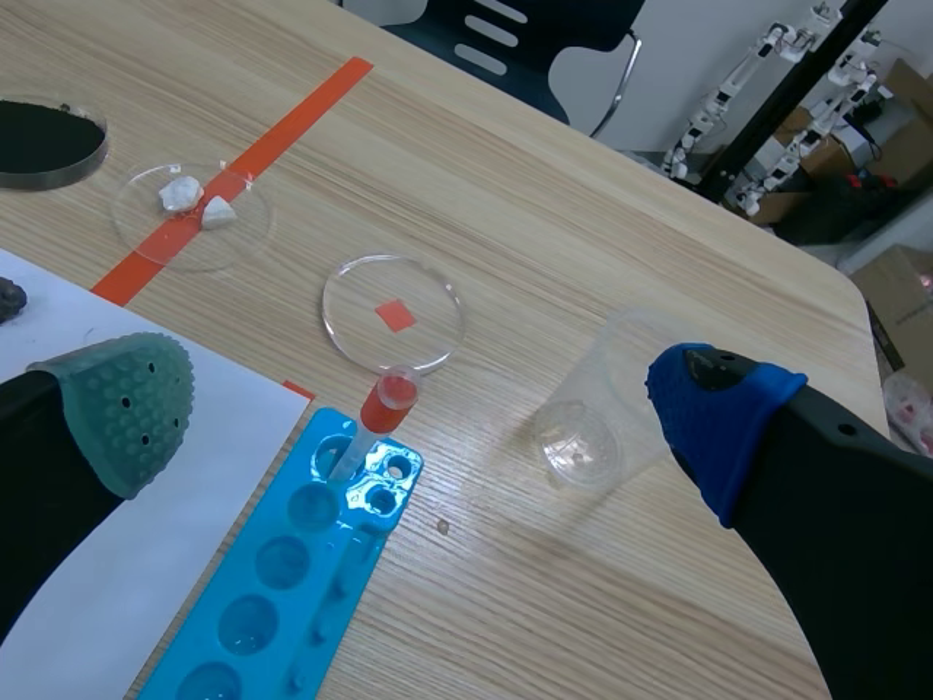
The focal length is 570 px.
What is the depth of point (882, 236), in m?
1.743
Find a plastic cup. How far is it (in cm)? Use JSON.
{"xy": [592, 423], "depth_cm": 30.5}
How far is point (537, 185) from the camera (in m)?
0.480
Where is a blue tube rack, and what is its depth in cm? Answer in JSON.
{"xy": [290, 584], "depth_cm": 20.3}
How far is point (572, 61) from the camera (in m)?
1.489
